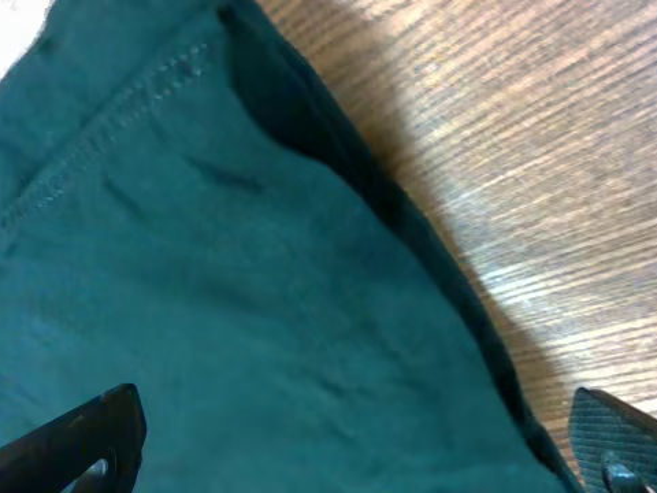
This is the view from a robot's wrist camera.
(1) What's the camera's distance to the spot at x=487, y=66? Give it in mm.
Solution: 102 mm
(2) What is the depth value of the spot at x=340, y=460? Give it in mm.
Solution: 175 mm
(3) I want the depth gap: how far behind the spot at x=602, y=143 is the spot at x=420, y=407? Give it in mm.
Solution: 49 mm
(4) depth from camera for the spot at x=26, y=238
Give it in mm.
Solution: 193 mm
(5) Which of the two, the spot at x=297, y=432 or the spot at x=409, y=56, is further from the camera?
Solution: the spot at x=297, y=432
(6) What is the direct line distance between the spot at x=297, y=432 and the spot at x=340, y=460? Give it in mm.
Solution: 20 mm
